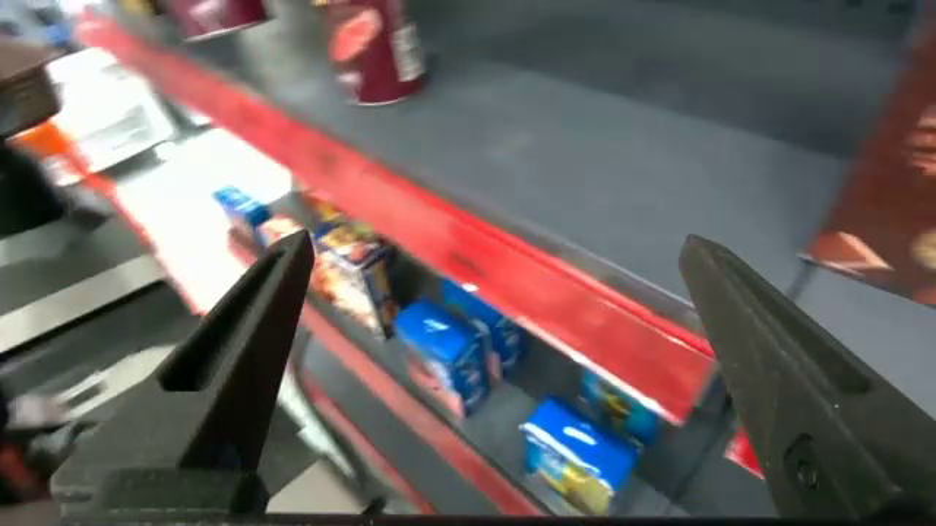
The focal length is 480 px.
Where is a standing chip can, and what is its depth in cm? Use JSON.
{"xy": [378, 53], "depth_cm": 31.7}
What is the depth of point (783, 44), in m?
0.31
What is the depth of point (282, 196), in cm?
78.0
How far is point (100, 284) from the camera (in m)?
0.45
